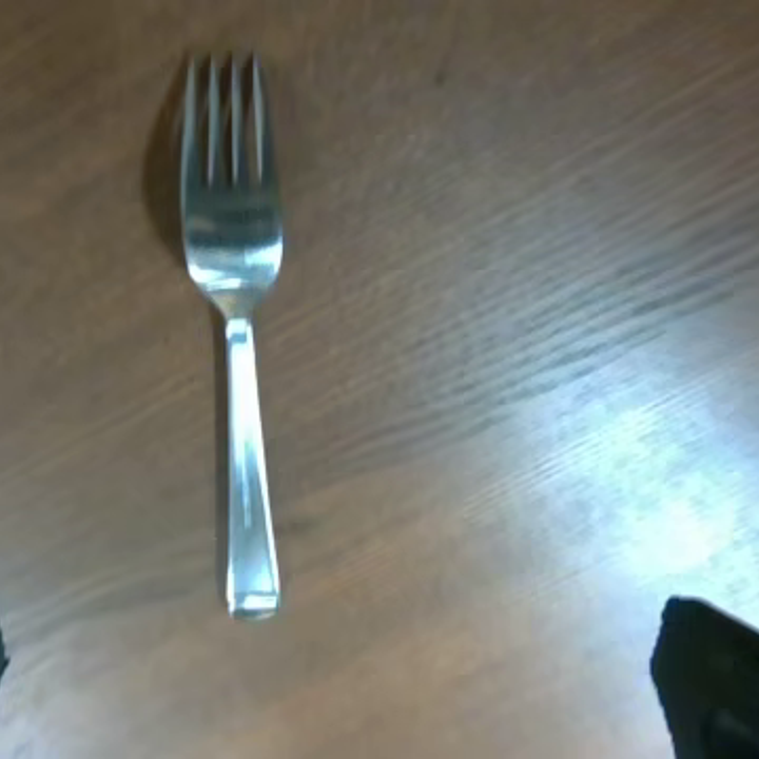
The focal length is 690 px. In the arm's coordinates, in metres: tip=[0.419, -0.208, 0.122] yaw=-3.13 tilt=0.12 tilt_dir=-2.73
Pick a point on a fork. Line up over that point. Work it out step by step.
Fork: at (228, 180)
Spot straight below the gripper: (279, 337)
Offset right in the picture ≈ -0.013 m
Offset up in the picture ≈ 0.048 m
Picture right, in the arm's axes = (cos(yaw), sin(yaw)) = (cos(-3.13), sin(-3.13)) = (-1.000, -0.012)
Picture up, in the arm's axes = (-sin(yaw), cos(yaw)) = (0.012, -1.000)
Move = offset right · picture right + offset up · picture up = -0.013 · (-1.000, -0.012) + 0.048 · (0.012, -1.000) = (0.014, -0.048) m
Goal = tip + move = (0.419, -0.208) + (0.014, -0.048) = (0.433, -0.256) m
Distance to move = √(0.014² + (-0.048)²) = 0.050 m
Lined up before the move (within 0.02 m)? 0.050 ≥ 0.02, so no
